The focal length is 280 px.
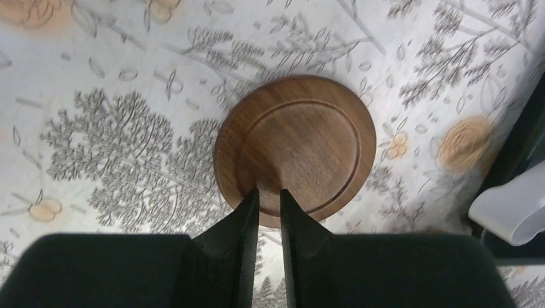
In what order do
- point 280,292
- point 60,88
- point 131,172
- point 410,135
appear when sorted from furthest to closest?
point 280,292, point 410,135, point 131,172, point 60,88

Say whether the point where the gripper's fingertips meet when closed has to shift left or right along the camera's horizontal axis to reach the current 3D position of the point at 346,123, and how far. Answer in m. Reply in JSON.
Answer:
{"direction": "right", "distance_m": 0.040}

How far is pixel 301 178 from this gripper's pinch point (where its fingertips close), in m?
0.020

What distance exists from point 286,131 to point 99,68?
0.286 ft

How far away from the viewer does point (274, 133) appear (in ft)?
0.461

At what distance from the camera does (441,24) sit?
141 millimetres

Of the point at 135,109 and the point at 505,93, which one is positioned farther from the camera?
the point at 505,93

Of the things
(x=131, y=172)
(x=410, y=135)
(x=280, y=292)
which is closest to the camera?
(x=131, y=172)

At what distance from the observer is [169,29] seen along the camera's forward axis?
115mm

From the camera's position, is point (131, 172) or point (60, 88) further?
point (131, 172)

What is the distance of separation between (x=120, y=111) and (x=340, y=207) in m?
0.130

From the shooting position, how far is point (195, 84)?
12.6 centimetres

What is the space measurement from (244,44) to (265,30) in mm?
11

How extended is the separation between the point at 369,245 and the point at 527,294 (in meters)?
0.385

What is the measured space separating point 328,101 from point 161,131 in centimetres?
8.2

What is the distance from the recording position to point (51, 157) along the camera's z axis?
4.94 inches

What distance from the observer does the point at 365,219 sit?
0.187m

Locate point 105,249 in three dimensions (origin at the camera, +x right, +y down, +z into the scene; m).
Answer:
(-0.020, 0.011, 0.033)

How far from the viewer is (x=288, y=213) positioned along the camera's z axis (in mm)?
105

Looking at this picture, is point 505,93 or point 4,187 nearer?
point 4,187

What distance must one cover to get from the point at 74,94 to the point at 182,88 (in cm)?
4.5

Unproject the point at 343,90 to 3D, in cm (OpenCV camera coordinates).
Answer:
(3.5, -3.3, 13.8)

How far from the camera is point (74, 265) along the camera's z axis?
3.2cm

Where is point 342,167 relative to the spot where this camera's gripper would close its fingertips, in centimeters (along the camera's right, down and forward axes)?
(4.1, -1.3, 0.7)

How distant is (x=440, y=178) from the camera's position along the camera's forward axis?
18.8 centimetres

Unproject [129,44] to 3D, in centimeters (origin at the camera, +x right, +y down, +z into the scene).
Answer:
(-6.0, -4.7, 11.4)

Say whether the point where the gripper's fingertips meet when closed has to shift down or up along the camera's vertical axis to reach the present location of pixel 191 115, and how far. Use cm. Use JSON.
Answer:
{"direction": "up", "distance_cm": 3.9}
